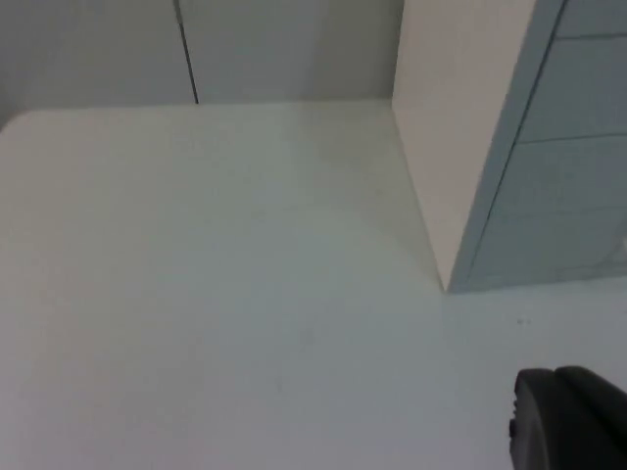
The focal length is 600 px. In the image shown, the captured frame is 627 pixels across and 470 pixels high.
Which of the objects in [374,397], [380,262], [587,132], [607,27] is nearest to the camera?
[607,27]

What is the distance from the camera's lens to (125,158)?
25.58 inches

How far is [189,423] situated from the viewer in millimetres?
461

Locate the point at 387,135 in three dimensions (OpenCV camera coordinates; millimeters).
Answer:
(79, -124, 674)

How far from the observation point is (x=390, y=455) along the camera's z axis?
1.458ft

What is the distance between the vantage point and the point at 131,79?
67.8cm

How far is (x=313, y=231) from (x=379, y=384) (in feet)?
0.559

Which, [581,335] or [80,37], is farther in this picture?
[80,37]

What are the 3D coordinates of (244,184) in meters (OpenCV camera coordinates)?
(-0.076, -0.064, 0.625)

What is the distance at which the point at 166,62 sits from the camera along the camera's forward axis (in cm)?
66.4

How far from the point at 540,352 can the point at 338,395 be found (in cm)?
17.2

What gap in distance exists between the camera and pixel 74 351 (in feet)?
1.642

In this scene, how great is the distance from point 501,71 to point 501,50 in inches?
0.49

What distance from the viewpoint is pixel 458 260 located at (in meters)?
0.501

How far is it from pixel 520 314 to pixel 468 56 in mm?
228

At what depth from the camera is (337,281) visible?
1.790 ft

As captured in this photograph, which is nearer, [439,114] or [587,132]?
[587,132]

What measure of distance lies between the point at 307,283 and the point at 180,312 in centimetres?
11.4

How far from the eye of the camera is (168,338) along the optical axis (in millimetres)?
508

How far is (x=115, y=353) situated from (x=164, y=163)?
231 mm

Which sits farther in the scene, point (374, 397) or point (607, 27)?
point (374, 397)

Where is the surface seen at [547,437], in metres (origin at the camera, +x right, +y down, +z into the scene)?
(0.035, 0.030, 0.094)

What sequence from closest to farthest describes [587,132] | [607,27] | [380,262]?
[607,27] → [587,132] → [380,262]
